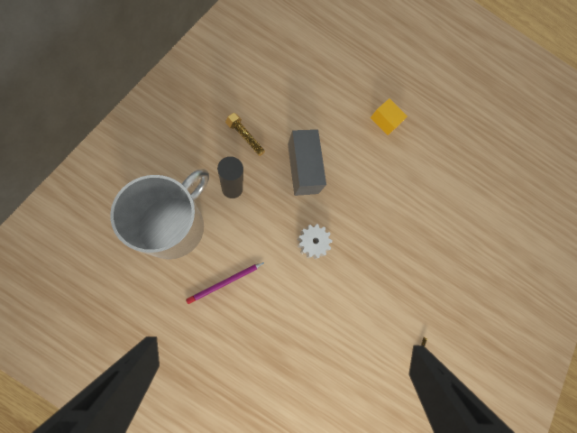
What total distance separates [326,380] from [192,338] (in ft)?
0.576

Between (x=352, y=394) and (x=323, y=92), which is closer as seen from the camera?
(x=352, y=394)

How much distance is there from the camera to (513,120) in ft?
1.705

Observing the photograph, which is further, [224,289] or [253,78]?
[253,78]

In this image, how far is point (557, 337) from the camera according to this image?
17.53 inches

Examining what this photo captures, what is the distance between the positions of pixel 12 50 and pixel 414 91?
2.181 feet

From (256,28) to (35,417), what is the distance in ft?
4.384

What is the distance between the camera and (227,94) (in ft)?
1.476

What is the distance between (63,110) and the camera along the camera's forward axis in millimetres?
660

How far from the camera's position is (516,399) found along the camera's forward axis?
1.367ft

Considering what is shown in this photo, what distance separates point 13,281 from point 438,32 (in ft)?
2.397

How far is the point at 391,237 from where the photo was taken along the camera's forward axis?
0.440 metres

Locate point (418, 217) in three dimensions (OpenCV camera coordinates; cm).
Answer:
(19.3, 0.2, 45.3)

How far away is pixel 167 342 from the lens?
1.206ft

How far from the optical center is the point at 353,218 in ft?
1.436

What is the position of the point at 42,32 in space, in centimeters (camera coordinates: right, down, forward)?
(-42.5, -31.7, 52.9)

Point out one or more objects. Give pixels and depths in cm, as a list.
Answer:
- cylinder [231,177]: 34.6 cm
- bolt [247,136]: 42.6 cm
- mug [160,215]: 39.4 cm
- block [306,162]: 40.0 cm
- pen [223,283]: 38.5 cm
- gear [317,237]: 40.5 cm

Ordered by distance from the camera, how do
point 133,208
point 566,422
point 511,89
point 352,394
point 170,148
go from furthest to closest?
point 566,422 → point 511,89 → point 170,148 → point 352,394 → point 133,208
